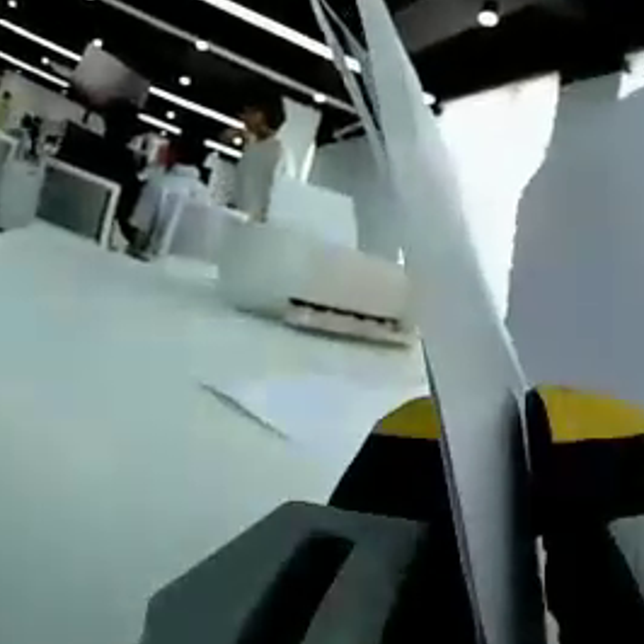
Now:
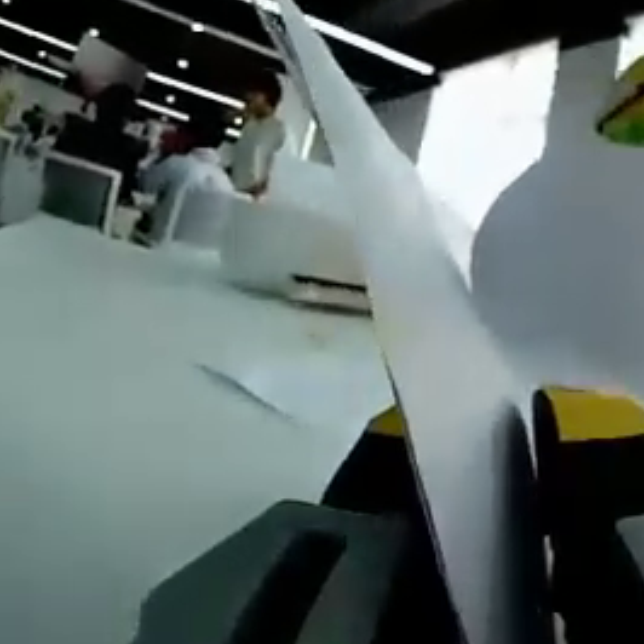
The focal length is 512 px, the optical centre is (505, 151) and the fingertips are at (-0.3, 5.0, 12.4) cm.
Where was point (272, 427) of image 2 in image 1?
[268, 445]
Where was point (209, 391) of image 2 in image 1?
[206, 406]
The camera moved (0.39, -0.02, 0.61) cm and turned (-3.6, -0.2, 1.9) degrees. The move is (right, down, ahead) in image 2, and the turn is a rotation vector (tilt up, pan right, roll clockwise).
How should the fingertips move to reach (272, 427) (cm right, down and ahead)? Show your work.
Match in image 1: (268, 445)
Lens distortion: too large to triangulate
Depth ≈ 24.2 cm
Right of the camera ≈ -13.5 cm
Down from the camera ≈ 15.9 cm
From the fingertips = (right, down, depth) − fingertips = (-13.5, 15.9, 24.2) − (-0.3, 5.0, 12.4) = (-13.2, 10.9, 11.8) cm
Would the fingertips close on that exact spot? no
